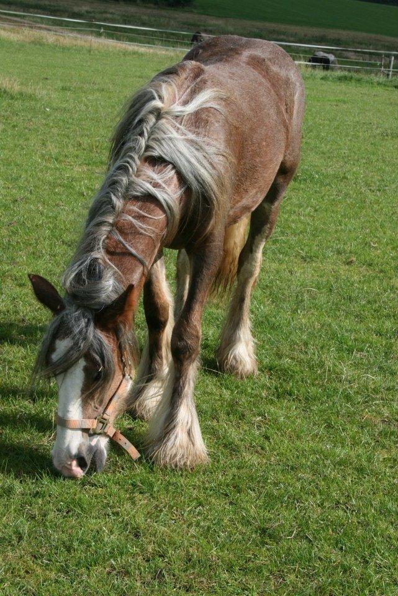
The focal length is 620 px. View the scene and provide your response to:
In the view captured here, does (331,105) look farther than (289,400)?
Yes

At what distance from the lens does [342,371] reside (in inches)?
179

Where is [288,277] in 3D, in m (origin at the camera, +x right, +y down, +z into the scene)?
(0.88, -0.21, 6.12)

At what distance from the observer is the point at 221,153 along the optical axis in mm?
3340

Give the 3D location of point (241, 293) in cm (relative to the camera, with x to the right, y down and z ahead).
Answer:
(32, -3, 470)

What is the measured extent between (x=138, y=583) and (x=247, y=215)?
2571mm

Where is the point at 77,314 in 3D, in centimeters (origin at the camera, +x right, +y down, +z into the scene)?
(-53, 7, 273)

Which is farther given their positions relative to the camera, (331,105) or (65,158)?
(331,105)

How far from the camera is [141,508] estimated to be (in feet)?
10.1

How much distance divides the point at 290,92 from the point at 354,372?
2219mm

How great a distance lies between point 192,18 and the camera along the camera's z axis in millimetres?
50438

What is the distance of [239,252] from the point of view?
472 cm

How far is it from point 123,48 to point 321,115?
1289 cm

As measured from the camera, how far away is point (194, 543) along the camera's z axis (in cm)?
288

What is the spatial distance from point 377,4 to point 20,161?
75912mm

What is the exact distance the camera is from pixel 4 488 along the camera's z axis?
3.12 metres

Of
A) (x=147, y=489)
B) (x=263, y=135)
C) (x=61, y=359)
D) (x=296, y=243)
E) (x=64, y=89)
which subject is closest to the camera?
(x=61, y=359)

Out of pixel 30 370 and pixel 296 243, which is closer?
pixel 30 370

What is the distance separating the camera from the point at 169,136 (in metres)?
3.08

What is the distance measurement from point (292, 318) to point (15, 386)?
2.42 metres

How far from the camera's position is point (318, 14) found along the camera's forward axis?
62188 mm

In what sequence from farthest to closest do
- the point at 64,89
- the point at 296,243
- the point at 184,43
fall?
1. the point at 184,43
2. the point at 64,89
3. the point at 296,243

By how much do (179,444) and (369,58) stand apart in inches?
1427
